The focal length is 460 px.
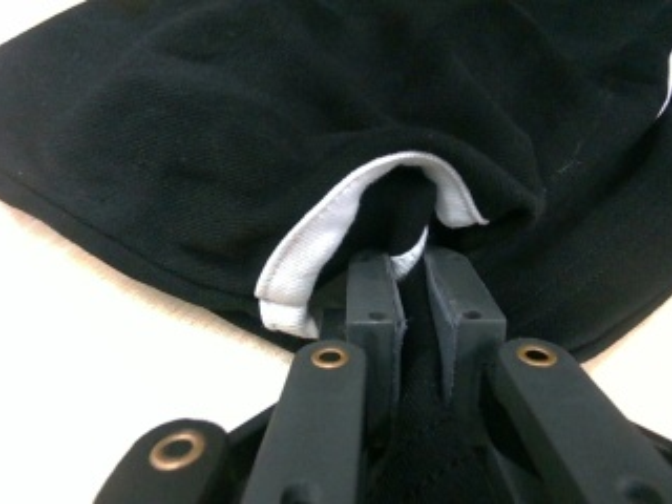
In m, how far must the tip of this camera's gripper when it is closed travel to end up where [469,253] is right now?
0.020

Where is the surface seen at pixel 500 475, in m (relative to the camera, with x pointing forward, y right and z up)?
(0.066, 0.025, -0.034)

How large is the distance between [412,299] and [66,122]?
94 mm

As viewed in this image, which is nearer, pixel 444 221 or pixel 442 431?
pixel 442 431

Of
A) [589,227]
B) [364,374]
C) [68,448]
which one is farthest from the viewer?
[589,227]

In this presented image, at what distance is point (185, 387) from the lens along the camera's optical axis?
0.369ft

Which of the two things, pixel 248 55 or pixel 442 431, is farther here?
pixel 248 55

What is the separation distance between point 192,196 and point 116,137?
2.3 centimetres

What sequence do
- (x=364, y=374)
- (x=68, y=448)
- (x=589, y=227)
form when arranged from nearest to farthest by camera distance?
1. (x=364, y=374)
2. (x=68, y=448)
3. (x=589, y=227)

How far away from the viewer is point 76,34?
13.6 centimetres

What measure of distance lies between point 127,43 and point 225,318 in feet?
0.299

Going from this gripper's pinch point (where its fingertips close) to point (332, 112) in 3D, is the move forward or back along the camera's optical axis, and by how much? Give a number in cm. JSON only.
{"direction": "forward", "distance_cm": 2.1}

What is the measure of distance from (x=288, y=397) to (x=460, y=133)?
0.328 feet

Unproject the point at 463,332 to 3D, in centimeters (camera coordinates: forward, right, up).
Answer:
(7.6, 2.2, -1.4)

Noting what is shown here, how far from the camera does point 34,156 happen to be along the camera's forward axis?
4.61 inches

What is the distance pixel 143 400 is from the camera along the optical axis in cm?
11.1

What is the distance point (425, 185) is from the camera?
110mm

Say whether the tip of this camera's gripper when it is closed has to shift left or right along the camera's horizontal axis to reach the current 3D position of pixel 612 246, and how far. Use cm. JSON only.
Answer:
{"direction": "right", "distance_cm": 6.0}

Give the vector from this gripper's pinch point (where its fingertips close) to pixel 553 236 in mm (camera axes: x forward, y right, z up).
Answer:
(13, 45, 12)

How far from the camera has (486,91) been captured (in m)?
0.148

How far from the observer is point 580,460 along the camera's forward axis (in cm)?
4.7

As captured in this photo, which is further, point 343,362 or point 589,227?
point 589,227

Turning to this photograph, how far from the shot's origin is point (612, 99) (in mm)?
149

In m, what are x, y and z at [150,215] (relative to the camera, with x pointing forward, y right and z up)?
(0.112, -0.044, 0.009)

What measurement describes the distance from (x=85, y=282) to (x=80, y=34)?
0.072 metres

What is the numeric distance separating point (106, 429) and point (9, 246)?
0.063 meters

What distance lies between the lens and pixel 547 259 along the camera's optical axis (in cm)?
12.2
